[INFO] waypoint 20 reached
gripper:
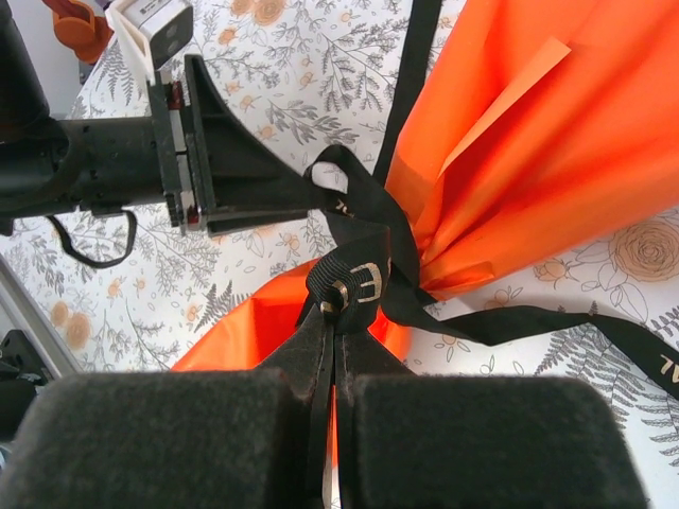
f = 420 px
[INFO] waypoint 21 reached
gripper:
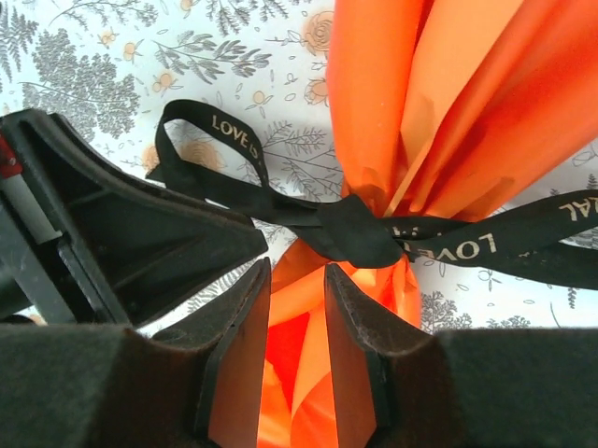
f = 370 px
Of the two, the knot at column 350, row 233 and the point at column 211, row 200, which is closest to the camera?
knot at column 350, row 233
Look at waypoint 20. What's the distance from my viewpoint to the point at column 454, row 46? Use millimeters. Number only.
248
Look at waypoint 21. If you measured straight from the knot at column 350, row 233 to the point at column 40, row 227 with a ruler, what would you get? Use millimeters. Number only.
136
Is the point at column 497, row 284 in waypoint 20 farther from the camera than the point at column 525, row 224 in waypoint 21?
yes
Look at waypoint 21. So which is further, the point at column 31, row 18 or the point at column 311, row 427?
point at column 31, row 18
